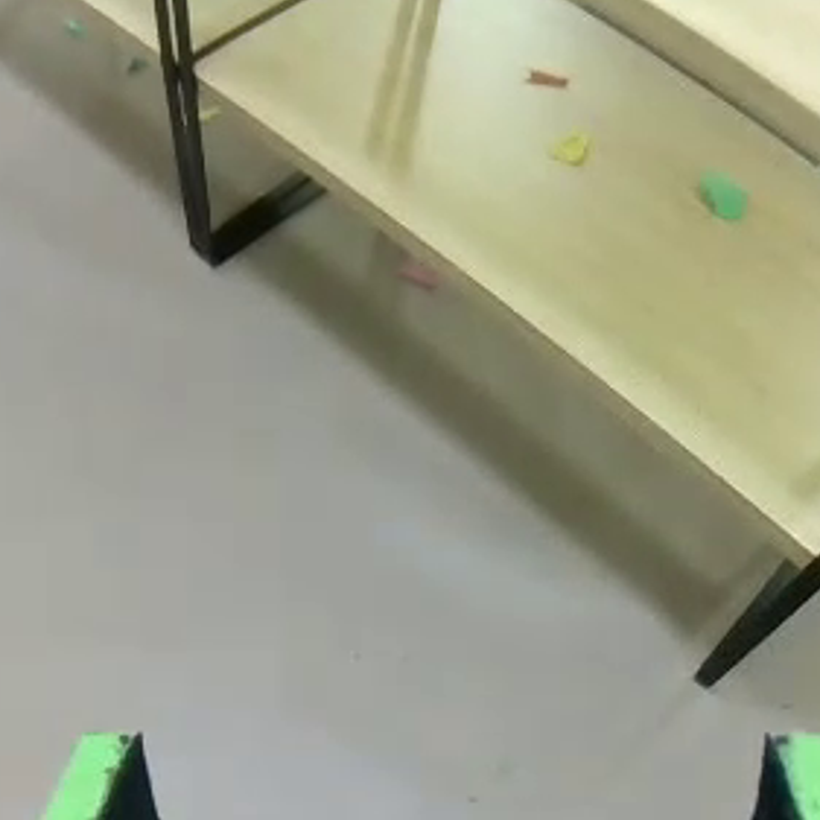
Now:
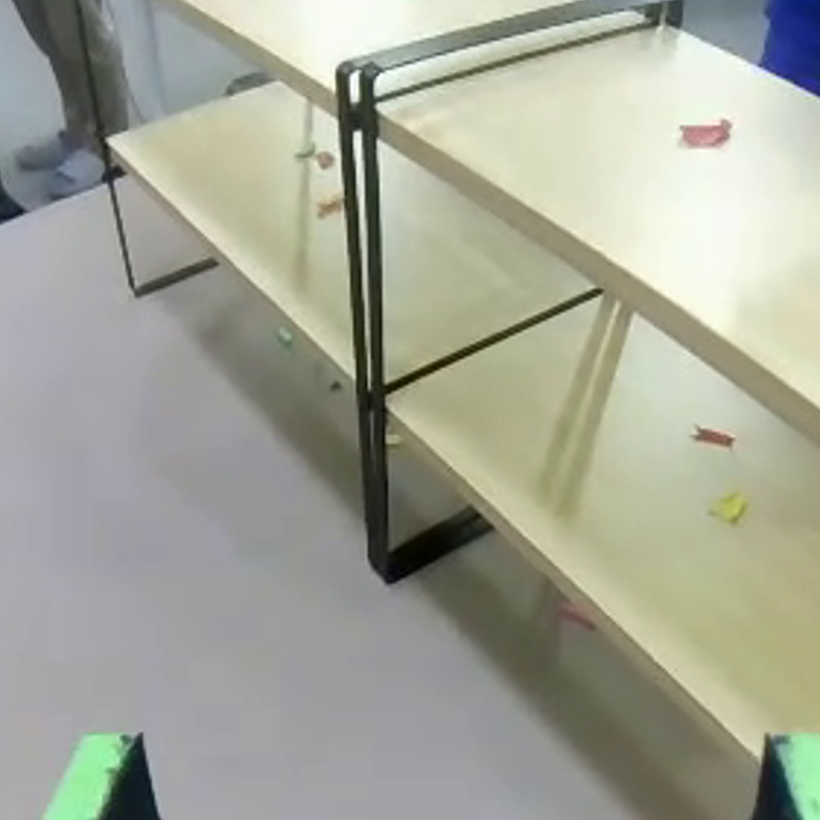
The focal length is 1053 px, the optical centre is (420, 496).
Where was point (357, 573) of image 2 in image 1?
[181, 263]
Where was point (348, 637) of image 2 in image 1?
[179, 326]
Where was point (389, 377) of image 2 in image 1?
[197, 44]
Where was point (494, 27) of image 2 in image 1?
out of view
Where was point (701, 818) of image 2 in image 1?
[566, 471]
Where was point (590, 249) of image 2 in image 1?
out of view
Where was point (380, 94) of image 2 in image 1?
out of view
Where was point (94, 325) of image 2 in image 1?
out of view
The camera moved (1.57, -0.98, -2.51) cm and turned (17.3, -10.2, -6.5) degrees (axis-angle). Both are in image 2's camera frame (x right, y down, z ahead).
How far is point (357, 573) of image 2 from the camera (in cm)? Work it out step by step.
Match in image 1: (181, 263)
Lens distortion: too large to triangulate
Estimated depth: about 71.4 cm
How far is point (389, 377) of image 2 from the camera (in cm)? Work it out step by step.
Match in image 1: (197, 44)
Lens distortion: too large to triangulate
Estimated depth: about 60.9 cm
